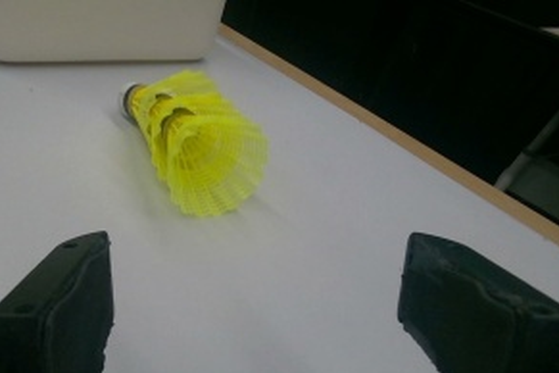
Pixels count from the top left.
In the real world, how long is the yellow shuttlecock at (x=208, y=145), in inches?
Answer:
3.8 inches.
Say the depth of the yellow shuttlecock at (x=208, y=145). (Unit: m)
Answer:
0.271 meters.
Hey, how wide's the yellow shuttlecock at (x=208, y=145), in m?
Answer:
0.060 meters.
